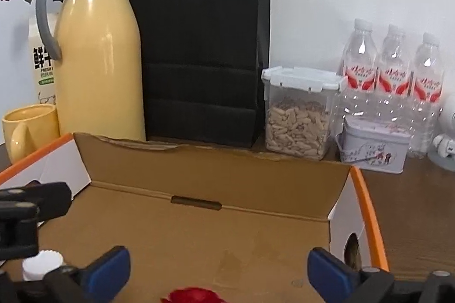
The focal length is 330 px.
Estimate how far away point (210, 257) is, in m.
0.289
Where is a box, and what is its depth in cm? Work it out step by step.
Pixel: (300, 97)
Endpoints: (266, 106), (332, 117)
Apparent size = √((332 - 266)² + (117 - 106)²) = 67 px
Real size ≈ 10.1 cm
Distance from the camera = focal length × real size / apparent size = 330 × 10.1 / 67 = 49.7 cm
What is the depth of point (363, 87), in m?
0.492
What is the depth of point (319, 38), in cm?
52.9
